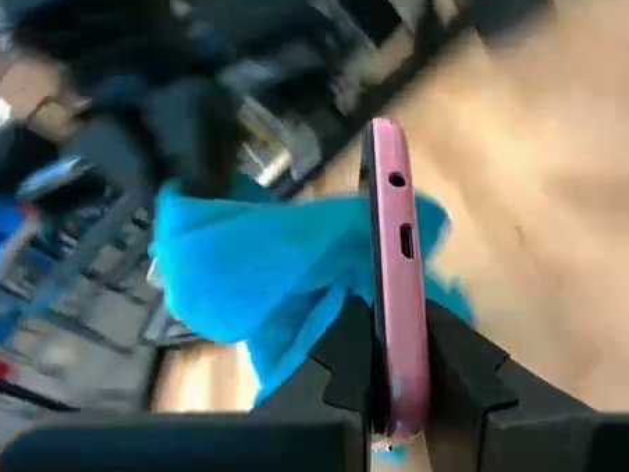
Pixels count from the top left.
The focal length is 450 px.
For my depth test, please say which of point [432, 126] and point [210, 145] is the farther object. Answer in a sentence. I think point [432, 126].
From the viewpoint of this shot, is point [373, 78] under 50 cm away? no
how far away is point [489, 387] from the camera in this shot
Tell me briefly. Roughly 6.2 cm.
Point [589, 284] and point [432, 126]: distance? Tell me briefly. ~30.8 cm
How far is point [373, 78] away from point [210, 145]? Answer in a sentence. My estimate is 44.2 cm.
